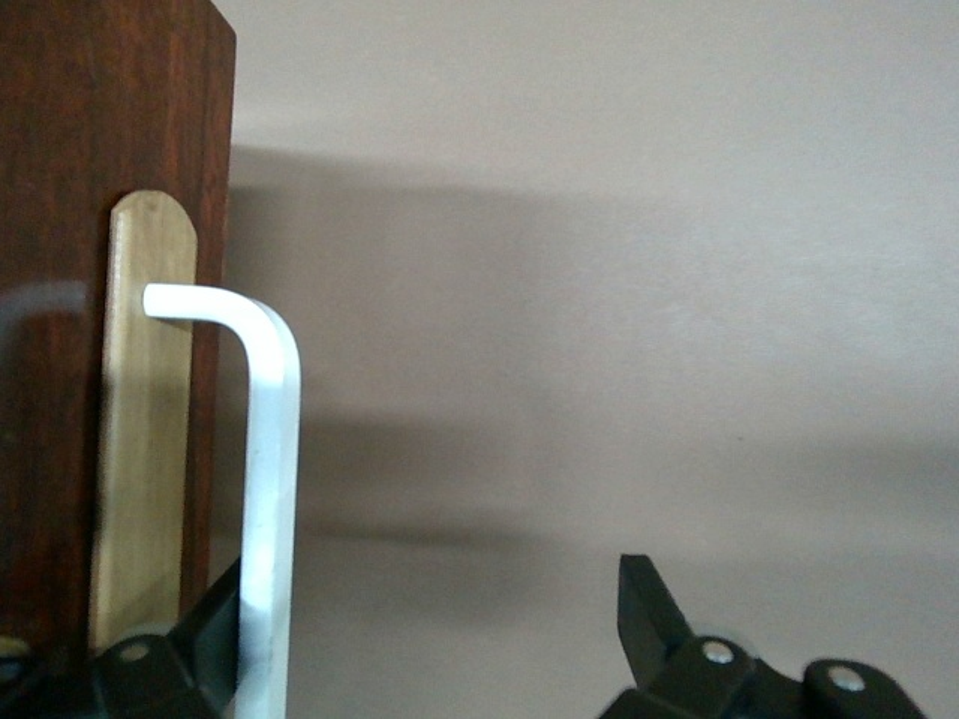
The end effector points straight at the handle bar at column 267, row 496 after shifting 1.5 in left and 1.4 in up.
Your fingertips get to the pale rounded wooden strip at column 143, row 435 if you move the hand 2.7 in left, 1.9 in up and 1.0 in back.
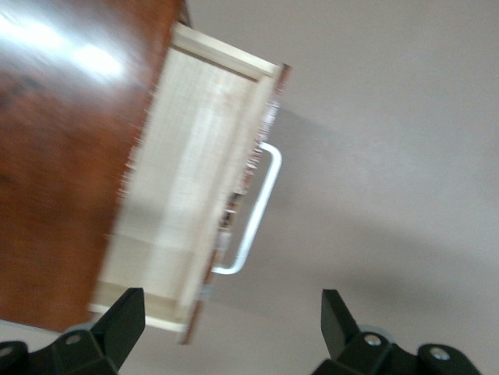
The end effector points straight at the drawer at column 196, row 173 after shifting 2.4 in left and 2.6 in up.
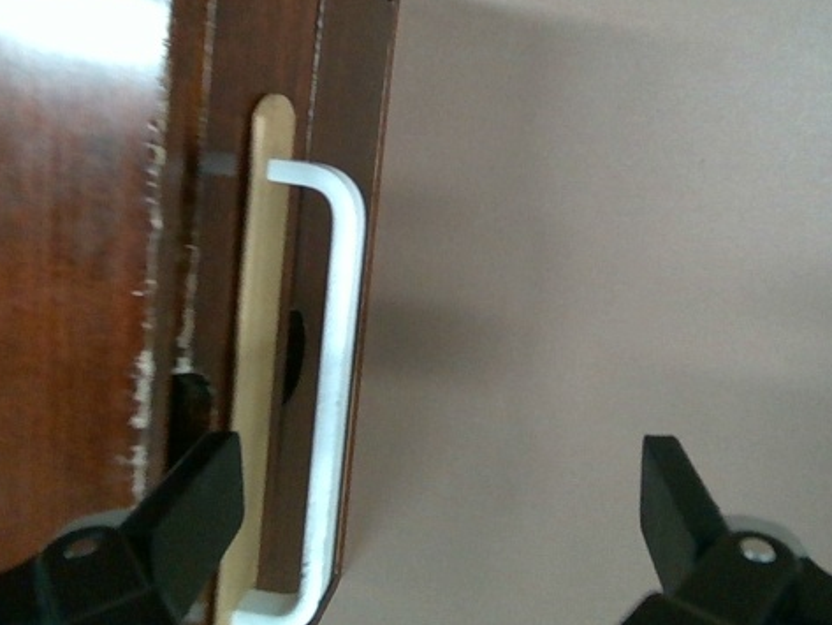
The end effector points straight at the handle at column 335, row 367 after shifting 1.5 in left and 0.3 in up.
